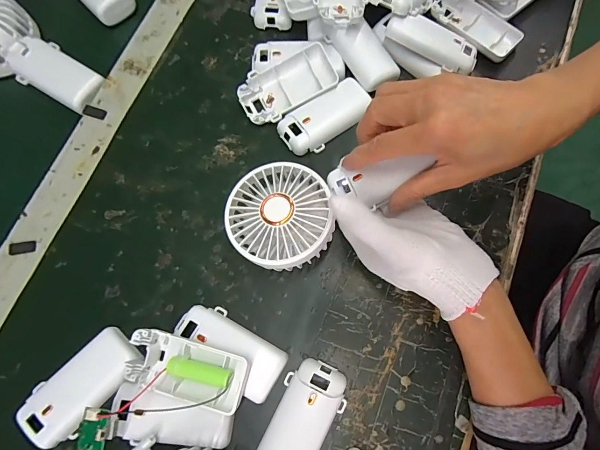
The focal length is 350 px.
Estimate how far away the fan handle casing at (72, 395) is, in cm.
27.5
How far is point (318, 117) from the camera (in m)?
0.328
